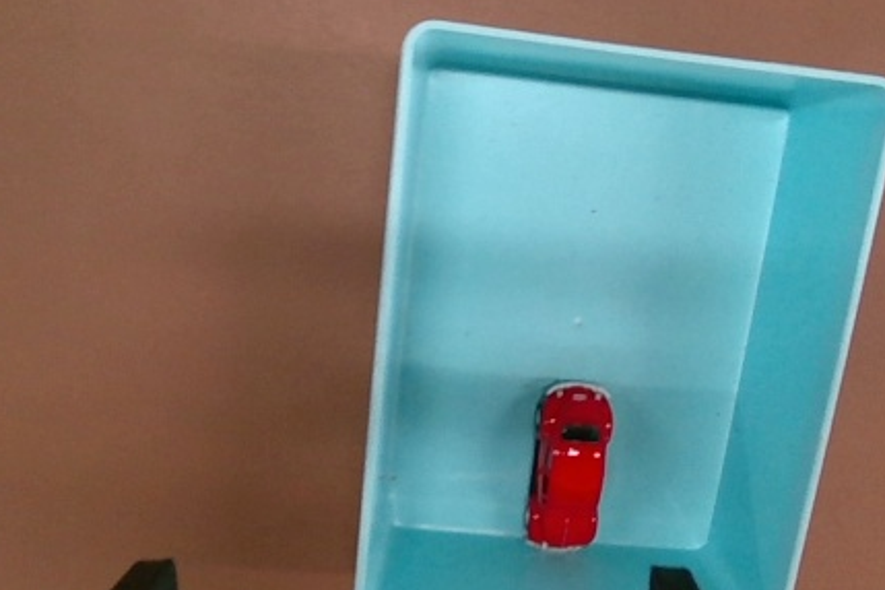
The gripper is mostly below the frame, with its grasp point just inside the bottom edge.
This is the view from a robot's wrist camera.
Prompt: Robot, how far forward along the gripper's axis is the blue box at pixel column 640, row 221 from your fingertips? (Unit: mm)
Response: 334

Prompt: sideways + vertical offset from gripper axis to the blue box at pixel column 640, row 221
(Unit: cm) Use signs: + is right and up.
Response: 11.6, 6.7

